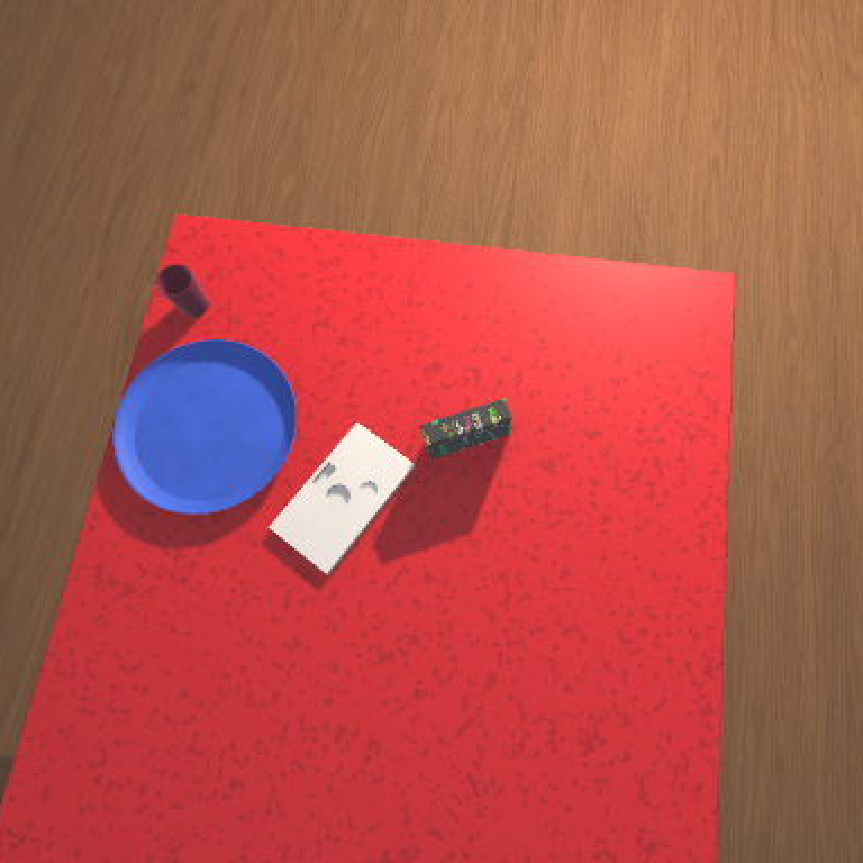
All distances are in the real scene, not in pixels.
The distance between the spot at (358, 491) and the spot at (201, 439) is 22.4 centimetres.
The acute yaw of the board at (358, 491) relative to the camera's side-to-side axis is 52°.
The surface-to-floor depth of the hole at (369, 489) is 0.3 centimetres.
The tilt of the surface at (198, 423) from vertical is 90°.
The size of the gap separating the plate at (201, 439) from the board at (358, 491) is 3.6 centimetres.
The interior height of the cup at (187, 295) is 6.6 centimetres.
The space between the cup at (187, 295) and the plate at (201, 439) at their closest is 4.6 centimetres.
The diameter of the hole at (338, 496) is 3.1 centimetres.
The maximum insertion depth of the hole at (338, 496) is 0.6 centimetres.
